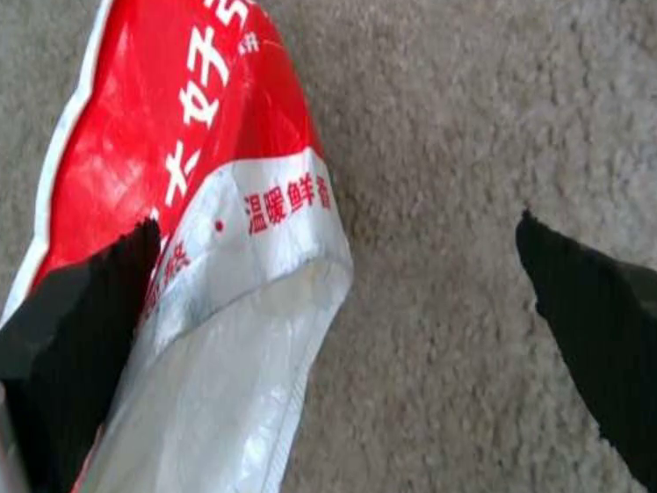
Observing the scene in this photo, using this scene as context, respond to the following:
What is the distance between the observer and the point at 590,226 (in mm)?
138

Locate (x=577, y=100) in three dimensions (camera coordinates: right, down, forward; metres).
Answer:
(0.079, -0.035, 0.139)

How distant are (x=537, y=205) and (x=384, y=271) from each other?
0.167 ft

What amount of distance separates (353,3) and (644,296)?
109mm

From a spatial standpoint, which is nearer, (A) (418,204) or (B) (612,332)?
(B) (612,332)

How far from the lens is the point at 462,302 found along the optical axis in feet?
0.47

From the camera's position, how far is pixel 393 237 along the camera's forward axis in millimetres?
148

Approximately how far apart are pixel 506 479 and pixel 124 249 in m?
0.13

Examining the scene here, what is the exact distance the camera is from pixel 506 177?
0.14 m

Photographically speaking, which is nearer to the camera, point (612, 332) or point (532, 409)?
point (612, 332)

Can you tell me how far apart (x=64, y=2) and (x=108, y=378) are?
5.38 inches

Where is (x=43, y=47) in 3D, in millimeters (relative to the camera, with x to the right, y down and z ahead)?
(-119, -62, 170)

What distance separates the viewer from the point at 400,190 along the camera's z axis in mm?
147

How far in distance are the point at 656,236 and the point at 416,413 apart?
0.273 ft

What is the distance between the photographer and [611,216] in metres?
0.14

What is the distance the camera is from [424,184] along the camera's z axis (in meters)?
0.15

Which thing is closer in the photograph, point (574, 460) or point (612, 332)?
point (612, 332)

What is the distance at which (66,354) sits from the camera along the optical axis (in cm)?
7.8

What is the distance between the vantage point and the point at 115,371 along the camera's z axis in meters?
0.10

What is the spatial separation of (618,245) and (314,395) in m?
0.10

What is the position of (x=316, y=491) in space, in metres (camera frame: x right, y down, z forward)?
(-0.004, 0.065, 0.152)
